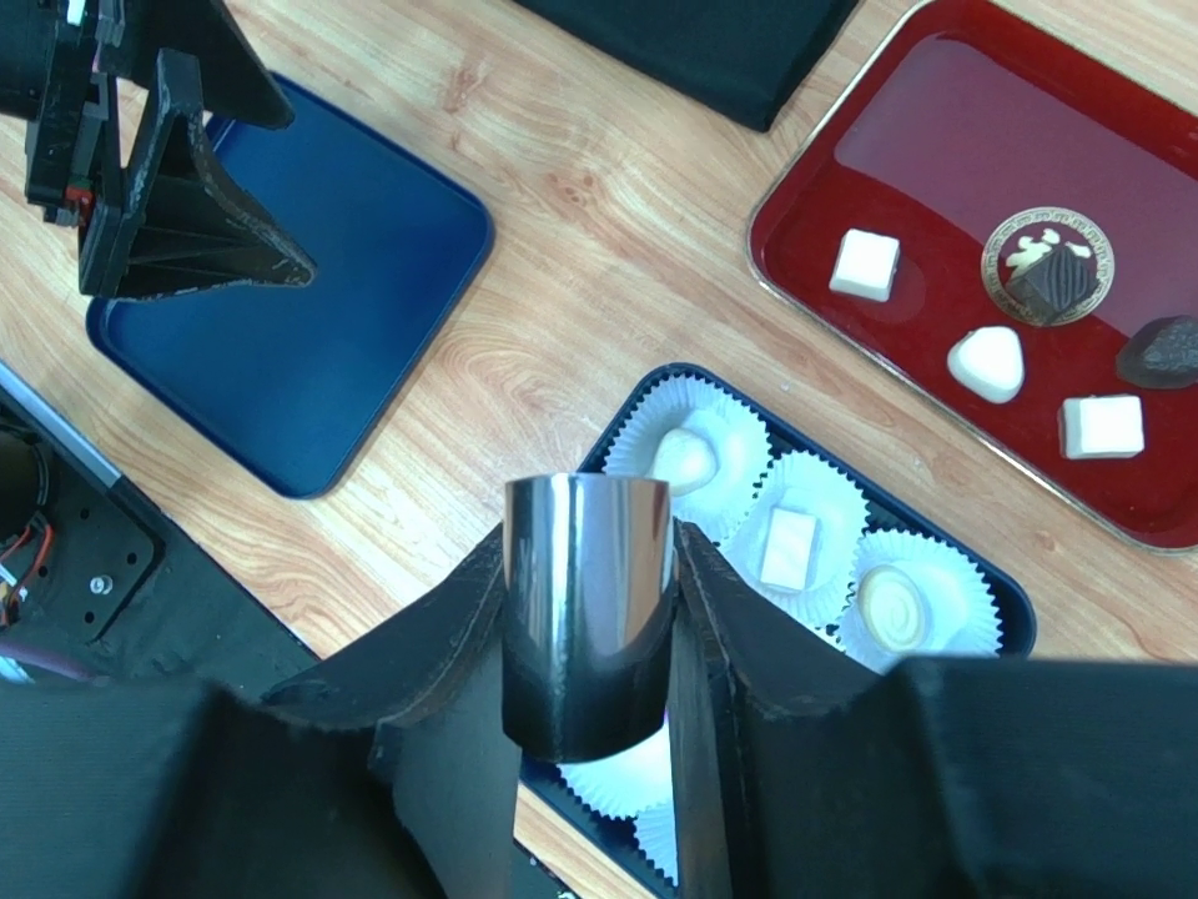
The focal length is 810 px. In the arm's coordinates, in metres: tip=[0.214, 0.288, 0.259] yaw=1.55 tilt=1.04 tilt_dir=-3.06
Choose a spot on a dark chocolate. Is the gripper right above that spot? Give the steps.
Dark chocolate: at (1168, 353)
Going straight down, the gripper lands at: (689, 558)
Offset right in the picture ≈ 0.205 m
Offset up in the picture ≈ 0.082 m
Picture right, in the arm's axes = (cos(yaw), sin(yaw)) = (cos(1.55), sin(1.55)) = (0.021, 1.000)
Picture up, in the arm's axes = (-sin(yaw), cos(yaw)) = (-1.000, 0.021)
Move = offset right * picture right + offset up * picture up = 0.205 * (0.021, 1.000) + 0.082 * (-1.000, 0.021) = (-0.078, 0.207) m
Goal = tip + move = (0.214, 0.288) + (-0.078, 0.207) = (0.136, 0.495) m
Distance to move = sqrt((-0.078)^2 + 0.207^2) = 0.221 m
Lined up (within 0.02 m)? 0.221 >= 0.02, so no
